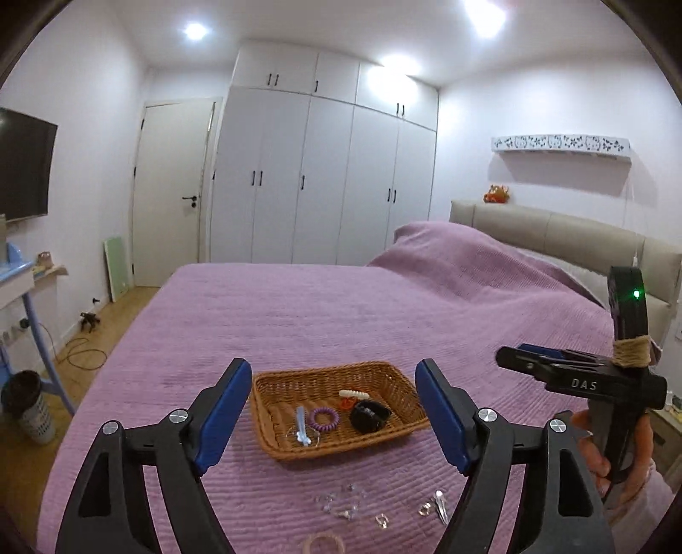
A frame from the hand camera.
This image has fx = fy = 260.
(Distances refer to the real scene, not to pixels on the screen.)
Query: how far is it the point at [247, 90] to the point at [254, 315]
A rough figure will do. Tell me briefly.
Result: Around 7 ft, point to point.
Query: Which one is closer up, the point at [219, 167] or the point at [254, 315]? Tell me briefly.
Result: That would be the point at [254, 315].
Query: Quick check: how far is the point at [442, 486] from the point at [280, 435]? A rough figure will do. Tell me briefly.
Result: Looks like 1 ft.
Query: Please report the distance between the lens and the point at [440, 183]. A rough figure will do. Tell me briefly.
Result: Maybe 8 ft.
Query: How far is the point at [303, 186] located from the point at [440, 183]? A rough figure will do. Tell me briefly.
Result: Somewhere around 5 ft.
